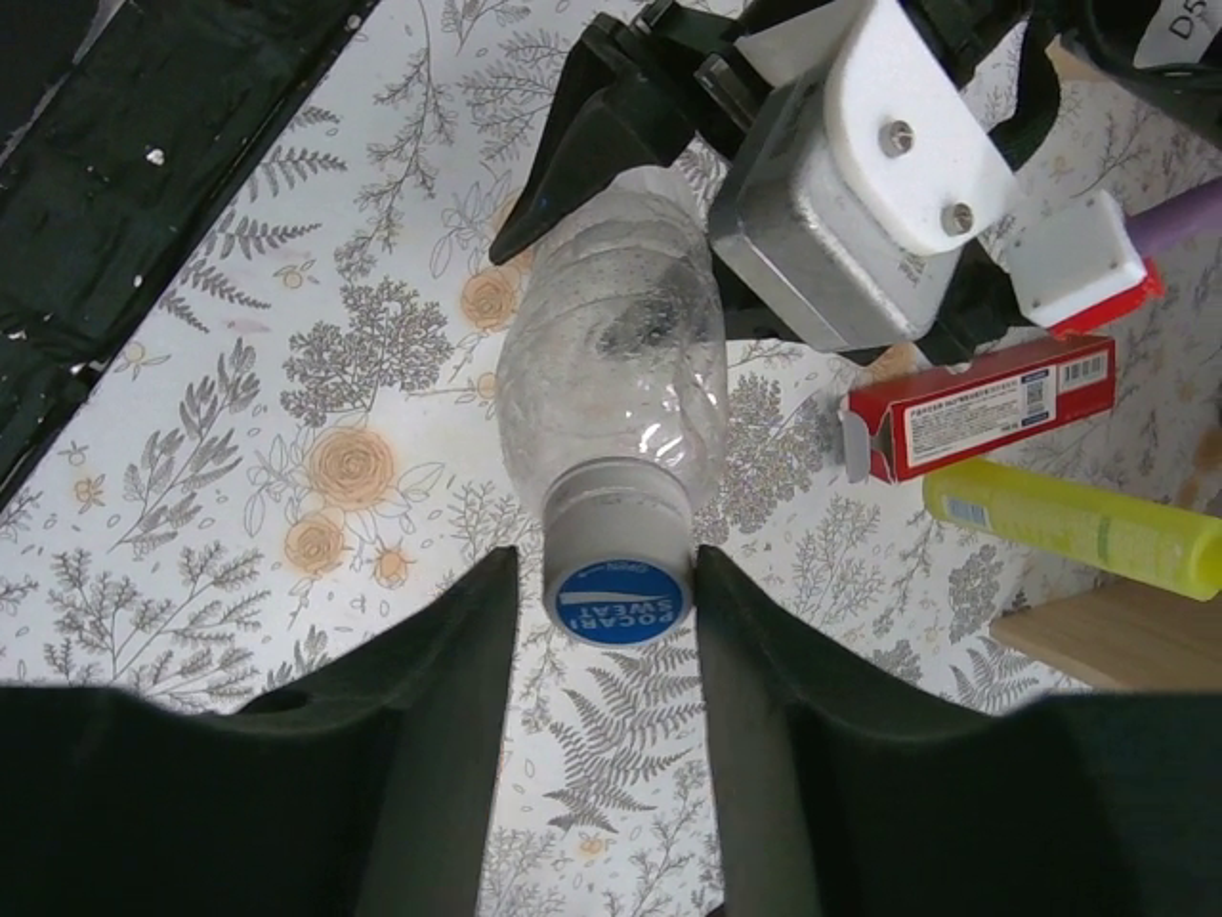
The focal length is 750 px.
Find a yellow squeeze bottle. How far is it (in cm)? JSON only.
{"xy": [1159, 545], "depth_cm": 36.3}
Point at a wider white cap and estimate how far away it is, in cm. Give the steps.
Location: (617, 514)
Edge pixels: (617, 459), (617, 644)
Size in pixels = 644 − 459 = 185 px
True size ≈ 3.6 cm
Distance from the camera = focal length × true size / size in pixels = 750 × 3.6 / 185 = 14.6 cm
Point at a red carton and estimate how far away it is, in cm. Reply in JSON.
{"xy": [913, 425], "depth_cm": 43.8}
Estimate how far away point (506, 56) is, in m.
0.353
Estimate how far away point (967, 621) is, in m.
0.544
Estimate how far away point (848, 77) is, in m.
0.120
